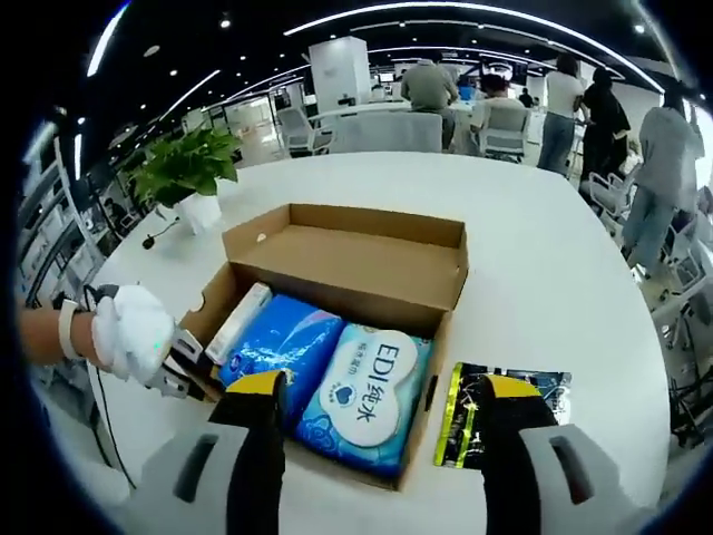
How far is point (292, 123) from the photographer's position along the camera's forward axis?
2011mm

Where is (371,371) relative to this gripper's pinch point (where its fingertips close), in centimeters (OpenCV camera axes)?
(-1.1, 3.2, 6.4)

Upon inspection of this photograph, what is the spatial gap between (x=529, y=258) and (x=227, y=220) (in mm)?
756

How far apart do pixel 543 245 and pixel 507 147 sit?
6.290 ft

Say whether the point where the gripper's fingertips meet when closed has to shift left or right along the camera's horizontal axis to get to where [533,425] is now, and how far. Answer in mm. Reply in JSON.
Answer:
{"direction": "right", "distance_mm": 48}

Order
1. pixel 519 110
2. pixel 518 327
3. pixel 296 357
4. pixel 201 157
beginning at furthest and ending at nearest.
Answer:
pixel 519 110, pixel 201 157, pixel 518 327, pixel 296 357

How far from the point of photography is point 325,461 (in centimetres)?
17.6

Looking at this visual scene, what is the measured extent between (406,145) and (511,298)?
2.539ft

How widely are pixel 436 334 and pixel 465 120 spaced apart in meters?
2.418

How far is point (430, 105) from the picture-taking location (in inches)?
70.83

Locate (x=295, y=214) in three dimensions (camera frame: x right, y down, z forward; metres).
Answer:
(-0.135, -0.103, 0.402)

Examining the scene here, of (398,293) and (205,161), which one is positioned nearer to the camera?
(398,293)

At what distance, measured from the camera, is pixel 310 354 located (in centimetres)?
21.8

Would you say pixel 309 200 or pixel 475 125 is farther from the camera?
pixel 475 125

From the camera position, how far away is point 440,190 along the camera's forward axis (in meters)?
0.545

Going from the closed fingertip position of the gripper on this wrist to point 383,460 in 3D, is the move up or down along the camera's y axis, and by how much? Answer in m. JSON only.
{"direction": "down", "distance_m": 0.095}

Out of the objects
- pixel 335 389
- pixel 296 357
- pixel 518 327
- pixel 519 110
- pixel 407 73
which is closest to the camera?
pixel 335 389

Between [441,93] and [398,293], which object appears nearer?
[398,293]

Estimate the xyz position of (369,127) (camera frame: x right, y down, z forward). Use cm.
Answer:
(-0.6, -60.1, 85.0)

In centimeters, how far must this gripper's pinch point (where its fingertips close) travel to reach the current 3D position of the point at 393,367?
7.1

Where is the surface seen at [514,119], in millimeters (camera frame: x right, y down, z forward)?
(1234, -1305, 1423)

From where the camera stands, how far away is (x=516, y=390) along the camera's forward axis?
8.1 centimetres

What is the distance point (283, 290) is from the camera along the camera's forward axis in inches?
10.78

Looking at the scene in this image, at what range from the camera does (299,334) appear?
0.761 ft

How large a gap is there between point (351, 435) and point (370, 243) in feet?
0.801

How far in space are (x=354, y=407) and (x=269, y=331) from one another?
12.8 centimetres

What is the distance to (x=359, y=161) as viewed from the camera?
0.780 meters
